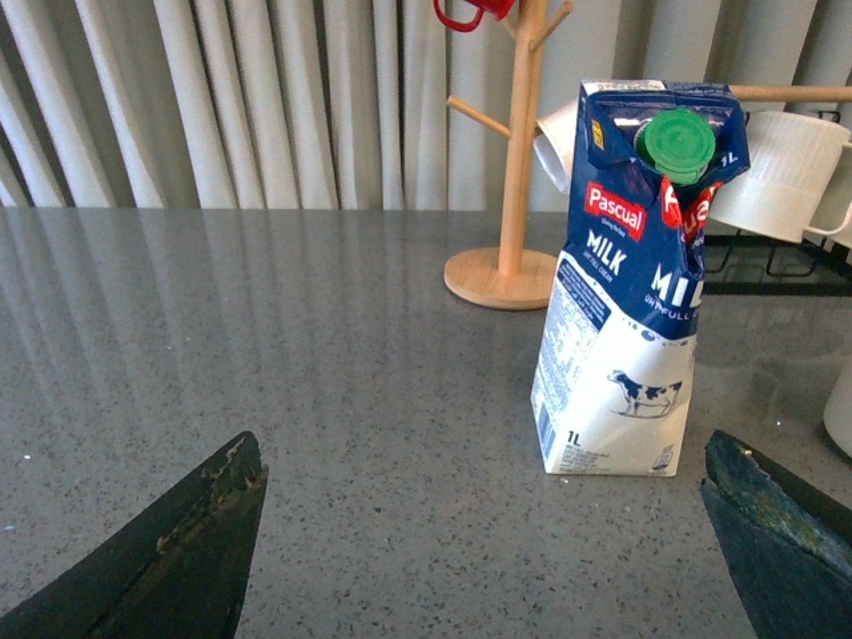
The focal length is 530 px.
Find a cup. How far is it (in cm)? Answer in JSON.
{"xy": [796, 149], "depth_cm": 43.2}
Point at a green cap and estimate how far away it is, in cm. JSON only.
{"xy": [675, 143], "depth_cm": 22.3}
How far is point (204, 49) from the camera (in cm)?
62.9
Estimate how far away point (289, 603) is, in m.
0.232
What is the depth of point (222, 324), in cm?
45.4
